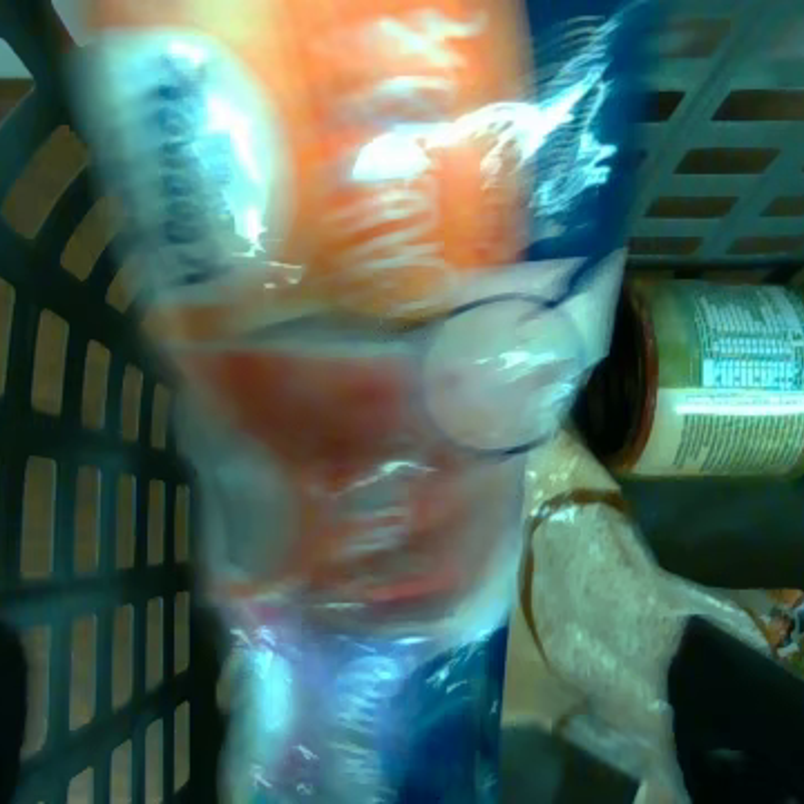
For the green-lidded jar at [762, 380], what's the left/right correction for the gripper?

right: 115 millimeters

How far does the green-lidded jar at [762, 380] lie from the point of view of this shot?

213 millimeters

